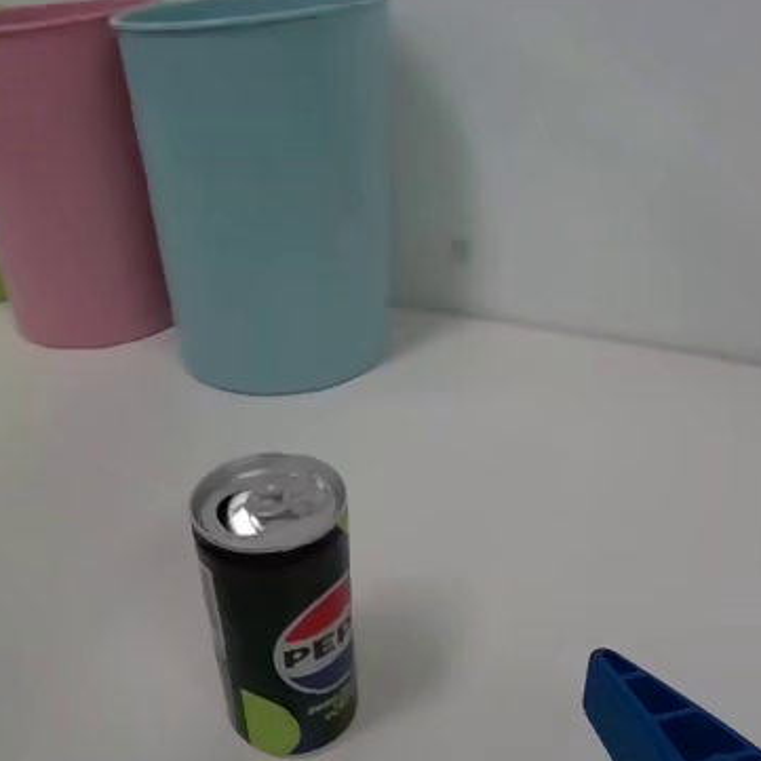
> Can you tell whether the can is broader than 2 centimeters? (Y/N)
Y
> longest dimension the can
About 11.2 centimeters
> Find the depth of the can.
About 26.4 centimeters
